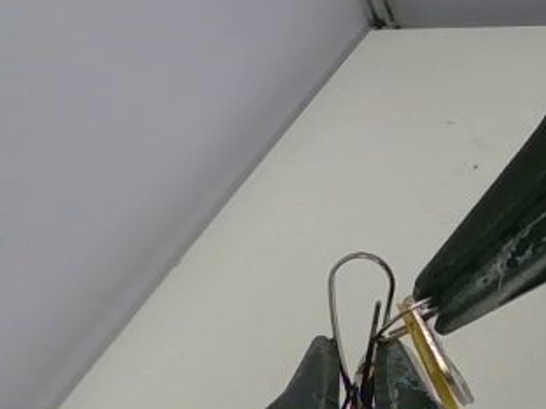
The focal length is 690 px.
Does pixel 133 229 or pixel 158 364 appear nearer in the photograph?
pixel 158 364

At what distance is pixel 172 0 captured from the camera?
2.380 ft

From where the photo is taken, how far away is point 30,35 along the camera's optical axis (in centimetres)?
63.1

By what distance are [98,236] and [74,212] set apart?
0.036m

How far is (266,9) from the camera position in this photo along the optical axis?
0.814 metres

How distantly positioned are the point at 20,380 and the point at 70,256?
4.87 inches

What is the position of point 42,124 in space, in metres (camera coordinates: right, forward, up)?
(-0.201, 0.647, 0.069)

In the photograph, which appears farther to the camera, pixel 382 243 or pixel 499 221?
pixel 382 243

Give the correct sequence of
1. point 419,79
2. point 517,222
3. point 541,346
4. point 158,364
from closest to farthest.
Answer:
point 517,222 → point 541,346 → point 158,364 → point 419,79

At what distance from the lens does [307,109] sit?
0.829m

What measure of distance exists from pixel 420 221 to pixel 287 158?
215 mm

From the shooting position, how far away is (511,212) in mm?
116

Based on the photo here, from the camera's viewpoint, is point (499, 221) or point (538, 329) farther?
point (538, 329)

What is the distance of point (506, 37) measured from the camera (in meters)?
0.748

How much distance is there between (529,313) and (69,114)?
444 mm

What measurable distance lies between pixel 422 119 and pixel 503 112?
3.39 inches

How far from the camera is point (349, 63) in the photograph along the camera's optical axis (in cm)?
86.2

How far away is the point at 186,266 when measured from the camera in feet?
2.357

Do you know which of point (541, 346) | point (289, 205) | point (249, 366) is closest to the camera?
point (541, 346)

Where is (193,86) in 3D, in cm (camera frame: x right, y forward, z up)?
(-8.1, 75.7, 12.3)

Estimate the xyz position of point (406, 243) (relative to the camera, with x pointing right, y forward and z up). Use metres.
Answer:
(0.117, 0.591, -0.034)

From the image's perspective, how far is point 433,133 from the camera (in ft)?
2.247

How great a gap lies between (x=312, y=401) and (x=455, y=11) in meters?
0.832
